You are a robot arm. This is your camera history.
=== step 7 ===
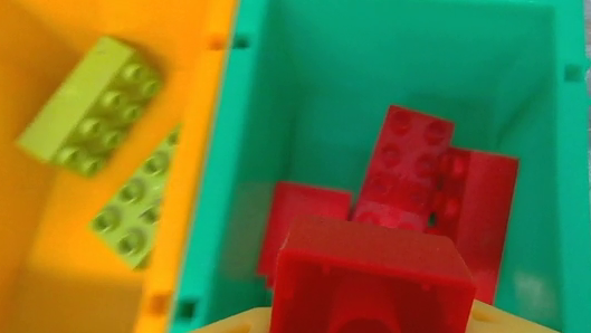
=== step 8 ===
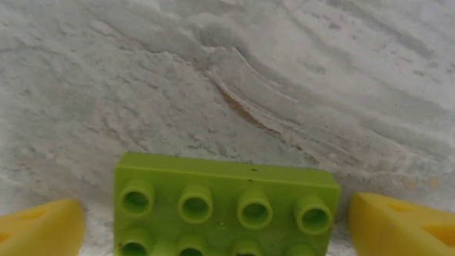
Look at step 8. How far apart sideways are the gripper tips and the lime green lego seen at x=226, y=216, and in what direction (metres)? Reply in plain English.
0.003 m right to line up with the lime green lego seen at x=226, y=216.
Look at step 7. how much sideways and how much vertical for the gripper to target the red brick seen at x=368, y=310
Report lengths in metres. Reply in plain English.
Translate 0.002 m right and 0.025 m up.
